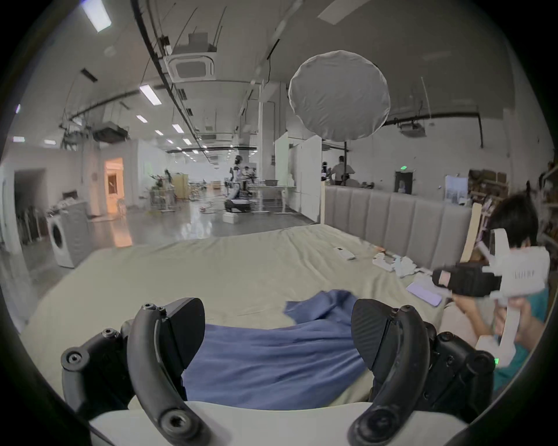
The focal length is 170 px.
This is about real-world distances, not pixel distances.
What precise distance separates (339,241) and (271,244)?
16.93 inches

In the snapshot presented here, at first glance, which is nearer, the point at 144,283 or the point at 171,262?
the point at 144,283

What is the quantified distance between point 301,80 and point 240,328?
5.154ft

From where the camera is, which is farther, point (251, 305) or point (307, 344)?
point (251, 305)

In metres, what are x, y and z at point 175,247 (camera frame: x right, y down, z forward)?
(-0.733, 0.171, 1.021)

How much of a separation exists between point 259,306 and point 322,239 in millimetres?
666

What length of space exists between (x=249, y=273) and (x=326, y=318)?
0.40m

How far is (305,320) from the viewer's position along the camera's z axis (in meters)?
0.44

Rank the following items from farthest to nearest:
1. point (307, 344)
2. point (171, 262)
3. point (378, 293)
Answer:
point (171, 262)
point (378, 293)
point (307, 344)

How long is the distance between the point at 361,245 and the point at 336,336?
660mm

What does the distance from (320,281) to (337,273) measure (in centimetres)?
10.0

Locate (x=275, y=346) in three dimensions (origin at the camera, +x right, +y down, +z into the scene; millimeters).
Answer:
(-9, 317, 351)

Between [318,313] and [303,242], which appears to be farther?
[303,242]

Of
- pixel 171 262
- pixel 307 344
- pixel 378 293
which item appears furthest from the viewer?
pixel 171 262

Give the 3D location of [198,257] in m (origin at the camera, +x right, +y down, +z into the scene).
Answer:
(-0.469, 0.198, 0.870)

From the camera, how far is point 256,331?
402 mm

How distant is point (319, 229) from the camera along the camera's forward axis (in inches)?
49.32

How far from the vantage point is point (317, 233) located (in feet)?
3.83

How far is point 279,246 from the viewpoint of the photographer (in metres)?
1.00

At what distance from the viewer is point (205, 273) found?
0.71m

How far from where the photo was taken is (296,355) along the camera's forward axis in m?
0.32

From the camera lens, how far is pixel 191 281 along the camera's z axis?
64.2 centimetres

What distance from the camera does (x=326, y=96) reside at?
103.9 centimetres
